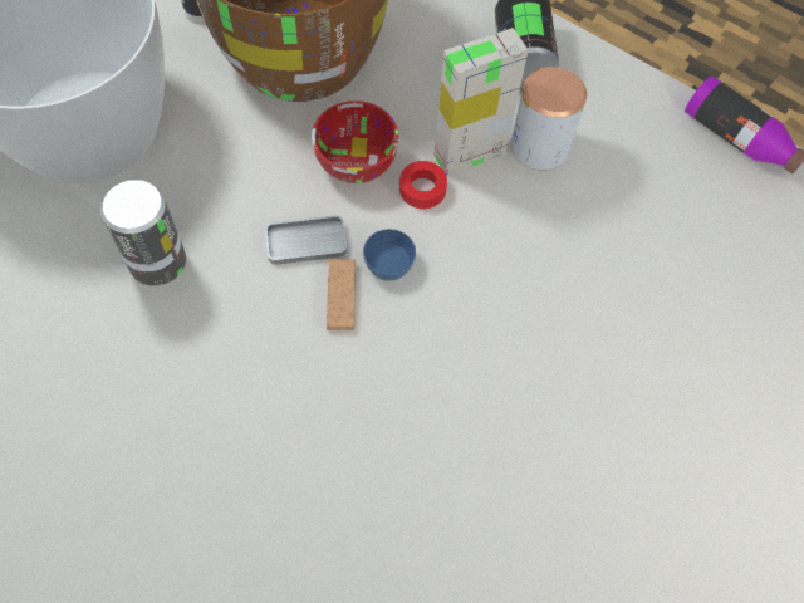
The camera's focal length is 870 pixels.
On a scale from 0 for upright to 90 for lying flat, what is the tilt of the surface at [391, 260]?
90 deg
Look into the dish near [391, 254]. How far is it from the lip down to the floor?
23 mm
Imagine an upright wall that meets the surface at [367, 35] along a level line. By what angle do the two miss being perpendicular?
81 deg
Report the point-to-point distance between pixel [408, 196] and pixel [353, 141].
111 mm
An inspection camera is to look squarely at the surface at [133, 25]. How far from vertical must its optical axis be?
78 deg
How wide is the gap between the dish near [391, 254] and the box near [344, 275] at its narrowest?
11 mm
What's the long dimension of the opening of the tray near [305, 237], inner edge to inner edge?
87 mm
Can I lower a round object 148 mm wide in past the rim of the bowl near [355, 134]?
no
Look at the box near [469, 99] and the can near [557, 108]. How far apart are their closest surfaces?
8 mm
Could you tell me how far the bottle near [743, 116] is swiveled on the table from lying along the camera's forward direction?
49 deg
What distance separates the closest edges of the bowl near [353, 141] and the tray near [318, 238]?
43 mm
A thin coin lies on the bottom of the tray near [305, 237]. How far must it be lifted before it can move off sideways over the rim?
8 mm
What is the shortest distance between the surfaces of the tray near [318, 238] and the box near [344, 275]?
7 mm
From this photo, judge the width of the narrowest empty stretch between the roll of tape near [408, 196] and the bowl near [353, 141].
15 mm
